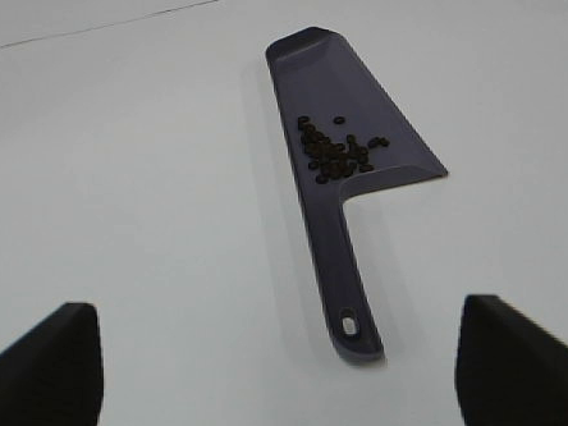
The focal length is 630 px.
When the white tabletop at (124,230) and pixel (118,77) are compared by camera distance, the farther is pixel (118,77).
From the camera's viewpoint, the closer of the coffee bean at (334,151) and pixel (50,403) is pixel (50,403).
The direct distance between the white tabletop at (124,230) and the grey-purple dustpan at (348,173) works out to 18 cm.
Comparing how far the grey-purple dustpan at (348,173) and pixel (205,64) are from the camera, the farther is pixel (205,64).
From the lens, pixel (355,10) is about 62 cm away.
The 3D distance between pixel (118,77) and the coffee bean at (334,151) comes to 23 cm.
